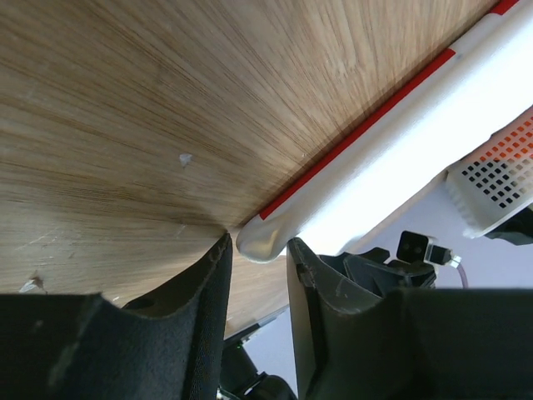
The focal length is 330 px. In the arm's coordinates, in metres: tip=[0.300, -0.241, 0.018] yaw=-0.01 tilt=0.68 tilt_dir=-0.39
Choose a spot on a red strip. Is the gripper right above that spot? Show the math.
Red strip: pixel (448, 53)
Where the gripper would land: (259, 241)
Offset right in the image: about 0.094 m
Offset up in the image: about 0.055 m
Image right, in the arm's axes = (cos(yaw), sin(yaw)) = (cos(-0.01), sin(-0.01)) = (1.000, -0.010)
Image up, in the arm's axes = (-sin(yaw), cos(yaw)) = (0.010, 1.000)
Move = offset right * image right + offset up * image up = 0.094 * (1.000, -0.010) + 0.055 * (0.010, 1.000) = (0.095, 0.054) m
Goal = tip + move = (0.300, -0.241) + (0.095, 0.054) = (0.395, -0.187) m
Distance to move = sqrt(0.095^2 + 0.054^2) = 0.109 m
Lined up (within 0.02 m)? 0.109 >= 0.02, so no
